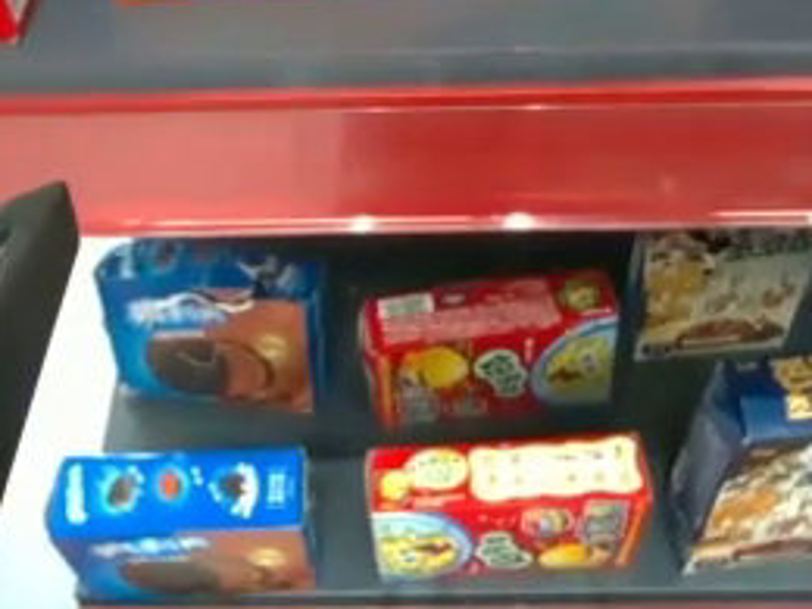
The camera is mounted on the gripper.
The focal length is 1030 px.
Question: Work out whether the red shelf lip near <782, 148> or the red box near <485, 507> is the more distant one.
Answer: red box

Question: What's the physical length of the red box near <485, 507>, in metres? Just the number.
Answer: 0.145

